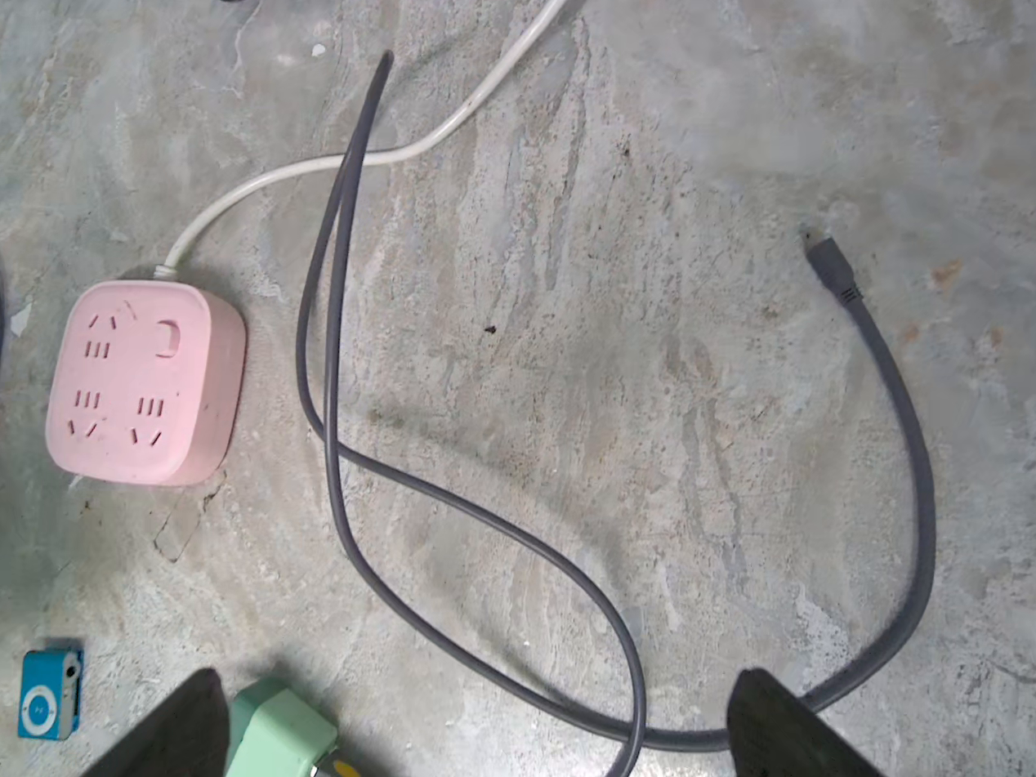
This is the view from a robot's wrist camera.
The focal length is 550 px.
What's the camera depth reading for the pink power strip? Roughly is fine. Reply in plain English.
It's roughly 284 mm from the lens.
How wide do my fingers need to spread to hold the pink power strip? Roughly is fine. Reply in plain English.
About 102 mm, judging by the image.
